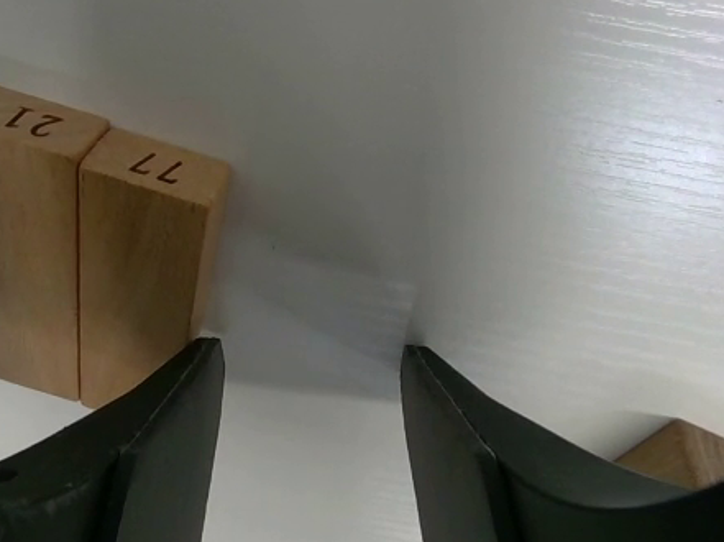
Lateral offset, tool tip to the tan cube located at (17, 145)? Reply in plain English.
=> The horizontal offset in the image from the tool tip to the tan cube located at (17, 145) is 4.9 cm to the left.
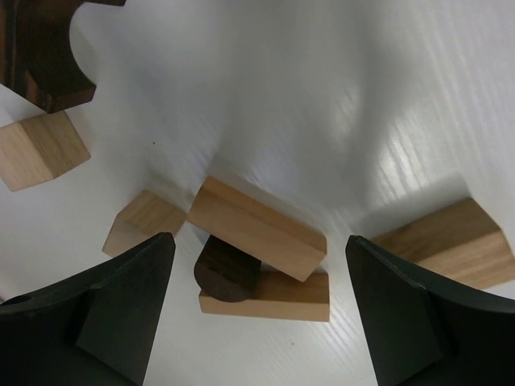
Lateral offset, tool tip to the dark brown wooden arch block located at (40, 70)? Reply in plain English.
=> The horizontal offset in the image from the tool tip to the dark brown wooden arch block located at (40, 70) is 9.0 cm to the left.
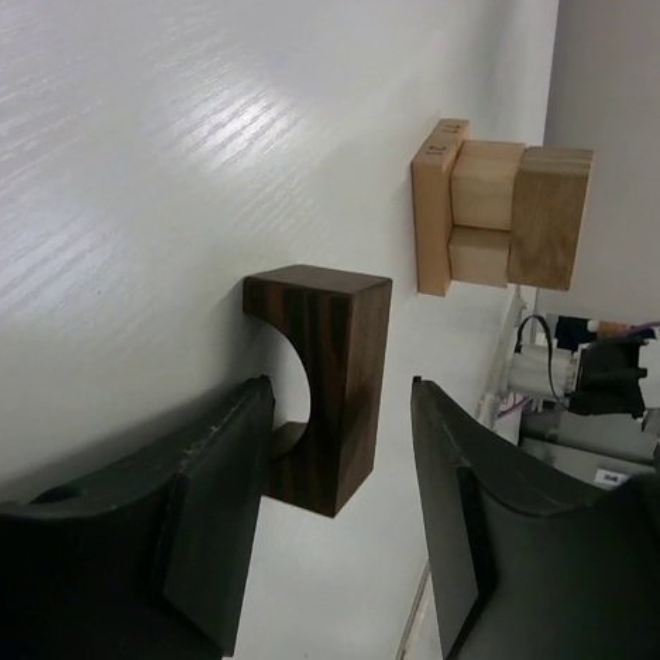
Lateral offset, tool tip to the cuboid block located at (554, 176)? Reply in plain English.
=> The horizontal offset in the image from the tool tip to the cuboid block located at (554, 176) is 9.0 cm to the right.
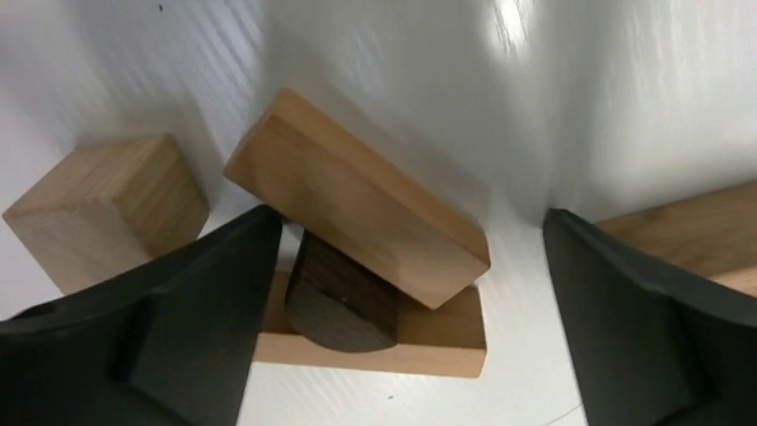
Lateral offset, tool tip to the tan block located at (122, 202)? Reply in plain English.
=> The horizontal offset in the image from the tool tip to the tan block located at (122, 202) is 6.4 cm to the left.
